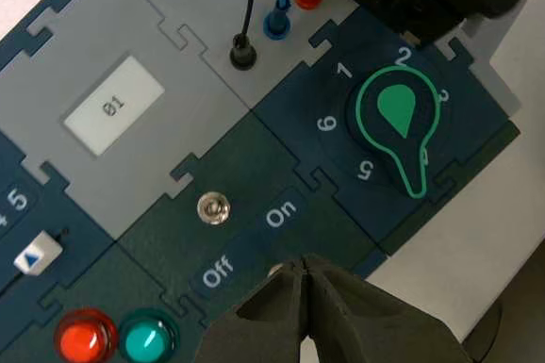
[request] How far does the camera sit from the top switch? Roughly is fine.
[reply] 9 inches
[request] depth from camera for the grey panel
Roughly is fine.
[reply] 8 inches
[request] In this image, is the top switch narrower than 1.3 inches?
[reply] Yes
